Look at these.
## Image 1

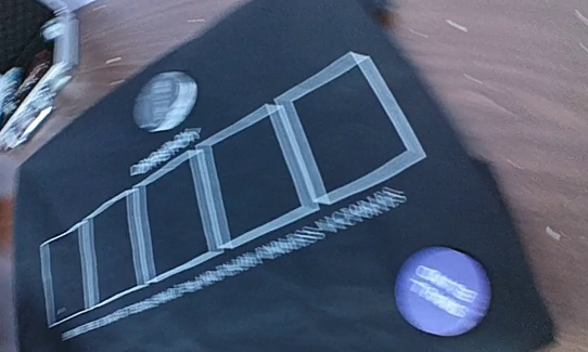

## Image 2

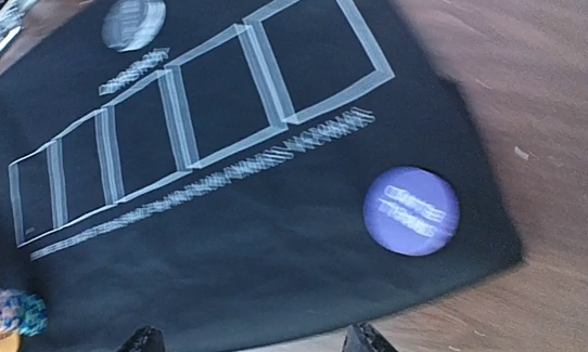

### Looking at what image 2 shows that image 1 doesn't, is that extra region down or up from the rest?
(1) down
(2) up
1

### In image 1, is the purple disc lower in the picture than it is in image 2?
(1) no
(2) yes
2

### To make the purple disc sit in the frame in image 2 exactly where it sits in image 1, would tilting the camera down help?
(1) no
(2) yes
1

